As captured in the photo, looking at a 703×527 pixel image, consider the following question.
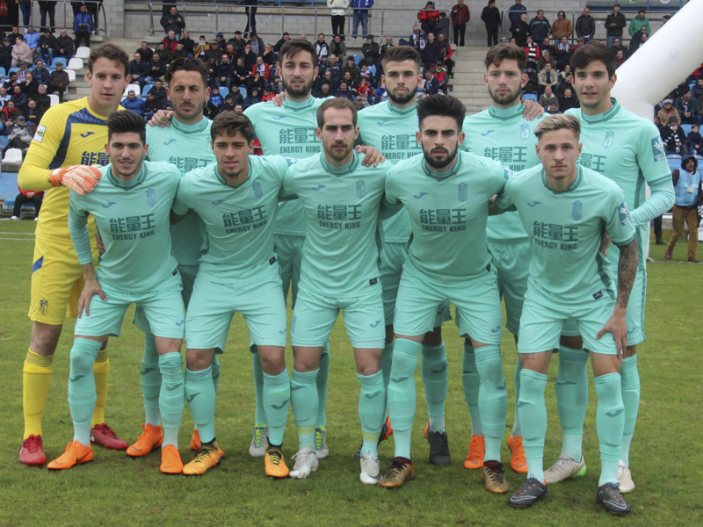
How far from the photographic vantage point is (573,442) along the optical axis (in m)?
4.91

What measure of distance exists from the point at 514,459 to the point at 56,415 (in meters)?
3.17

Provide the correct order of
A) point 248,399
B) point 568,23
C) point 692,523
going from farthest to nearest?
point 568,23 → point 248,399 → point 692,523

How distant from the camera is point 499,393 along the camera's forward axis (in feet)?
15.7

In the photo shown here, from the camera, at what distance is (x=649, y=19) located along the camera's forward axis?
97.8 feet

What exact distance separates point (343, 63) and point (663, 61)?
16410 mm

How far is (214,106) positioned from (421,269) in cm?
1984

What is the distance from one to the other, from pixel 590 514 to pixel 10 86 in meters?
25.3

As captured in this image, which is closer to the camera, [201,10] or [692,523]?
[692,523]

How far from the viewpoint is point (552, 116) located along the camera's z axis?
4440 mm

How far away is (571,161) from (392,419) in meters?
1.79

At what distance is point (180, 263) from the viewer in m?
5.39

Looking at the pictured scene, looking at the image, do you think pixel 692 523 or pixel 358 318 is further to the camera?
pixel 358 318

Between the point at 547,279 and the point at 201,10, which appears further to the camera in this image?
the point at 201,10

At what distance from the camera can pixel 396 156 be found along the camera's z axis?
5569 millimetres

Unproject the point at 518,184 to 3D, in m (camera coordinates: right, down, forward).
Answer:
(0.93, -0.44, 4.64)

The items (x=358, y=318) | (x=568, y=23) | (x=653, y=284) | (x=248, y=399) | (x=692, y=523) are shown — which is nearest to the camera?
(x=692, y=523)

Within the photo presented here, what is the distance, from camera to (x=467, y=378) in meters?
5.39

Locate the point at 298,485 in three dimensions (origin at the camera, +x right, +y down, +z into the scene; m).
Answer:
(-0.30, 1.25, 4.70)

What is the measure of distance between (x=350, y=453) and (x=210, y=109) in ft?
64.6

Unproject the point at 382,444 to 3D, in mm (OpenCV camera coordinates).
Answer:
(210, 1219, 5608)

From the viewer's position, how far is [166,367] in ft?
16.1

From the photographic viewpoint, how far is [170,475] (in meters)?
4.82
